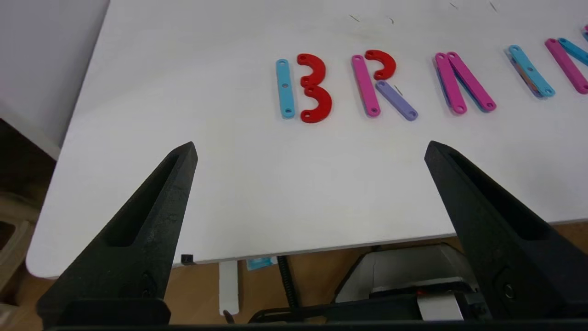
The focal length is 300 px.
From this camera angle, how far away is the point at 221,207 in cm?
36.7

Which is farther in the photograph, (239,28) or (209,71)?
(239,28)

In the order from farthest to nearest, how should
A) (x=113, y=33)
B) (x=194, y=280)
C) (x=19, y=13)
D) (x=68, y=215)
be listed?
(x=194, y=280)
(x=113, y=33)
(x=19, y=13)
(x=68, y=215)

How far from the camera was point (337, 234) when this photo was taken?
35.1 centimetres

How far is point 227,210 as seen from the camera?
0.36 m

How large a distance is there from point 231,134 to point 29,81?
0.918 feet

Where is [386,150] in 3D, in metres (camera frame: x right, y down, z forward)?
(0.131, -0.018, 0.408)

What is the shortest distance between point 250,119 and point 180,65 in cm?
16.6

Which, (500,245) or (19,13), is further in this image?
(19,13)

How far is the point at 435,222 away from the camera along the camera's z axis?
14.11 inches

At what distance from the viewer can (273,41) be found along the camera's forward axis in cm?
51.2

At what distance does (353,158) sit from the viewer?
40.2 cm

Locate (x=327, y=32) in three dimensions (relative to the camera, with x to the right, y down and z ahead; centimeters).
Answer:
(6.4, -23.0, 52.2)

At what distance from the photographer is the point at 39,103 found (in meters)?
0.41

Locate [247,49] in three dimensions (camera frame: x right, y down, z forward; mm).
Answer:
(-74, -193, 503)

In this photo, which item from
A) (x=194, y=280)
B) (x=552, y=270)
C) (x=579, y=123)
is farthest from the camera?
(x=194, y=280)

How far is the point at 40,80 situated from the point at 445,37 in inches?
25.31

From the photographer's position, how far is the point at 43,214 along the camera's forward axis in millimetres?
362

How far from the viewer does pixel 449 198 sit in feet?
0.35

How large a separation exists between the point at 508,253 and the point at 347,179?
1.014 feet

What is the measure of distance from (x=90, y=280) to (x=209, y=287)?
98.8 cm

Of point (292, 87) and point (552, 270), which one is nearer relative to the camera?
point (552, 270)

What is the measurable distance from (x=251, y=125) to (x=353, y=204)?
18.0cm
